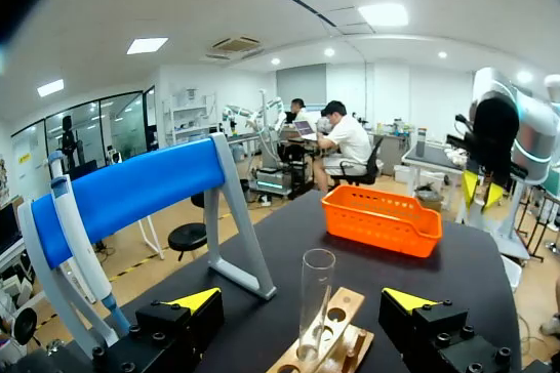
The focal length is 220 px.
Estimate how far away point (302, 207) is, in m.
0.69
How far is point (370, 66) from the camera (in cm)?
421.2
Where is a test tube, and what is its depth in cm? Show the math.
Pixel: (317, 260)
Endpoints: (300, 303), (326, 305)
Span in the image = √((326 - 300)² + (305 - 303)²) = 26 px
True span ≈ 1.8 cm
Distance from the camera = focal length × true span / span in the image = 220 × 1.8 / 26 = 15.2 cm
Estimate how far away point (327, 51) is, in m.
3.66
